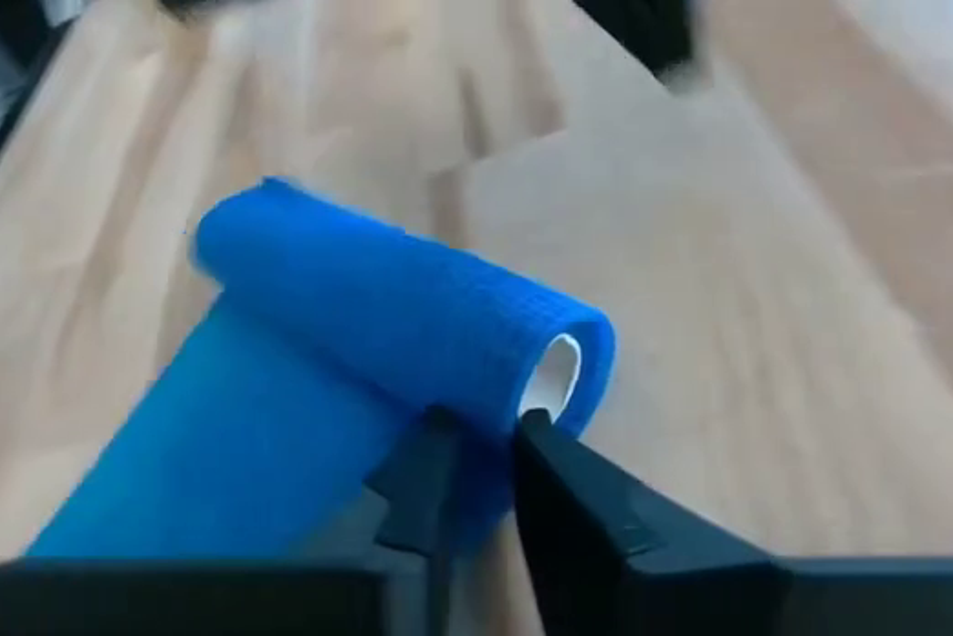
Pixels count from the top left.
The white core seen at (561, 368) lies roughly 2 centimeters from the fingertips.
